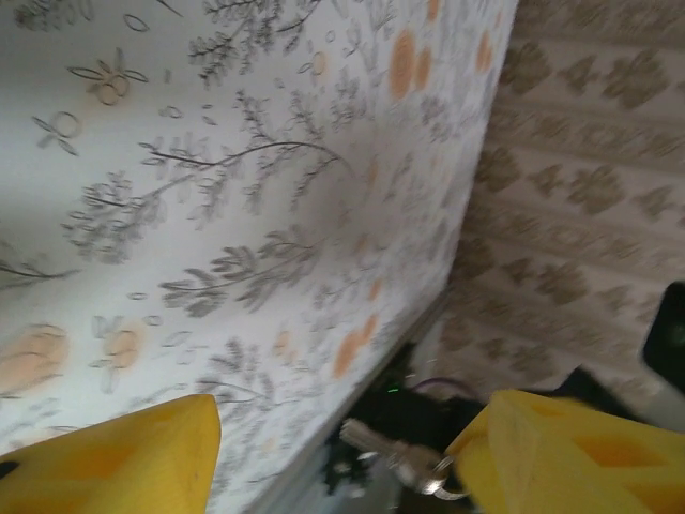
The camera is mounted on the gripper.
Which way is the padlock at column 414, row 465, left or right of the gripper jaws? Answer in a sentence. I'd say right.
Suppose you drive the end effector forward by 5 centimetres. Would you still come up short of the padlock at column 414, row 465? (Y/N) N
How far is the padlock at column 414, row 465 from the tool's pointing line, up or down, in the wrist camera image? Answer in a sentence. Move 6.0 centimetres down.
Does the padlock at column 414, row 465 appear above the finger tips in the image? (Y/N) N.
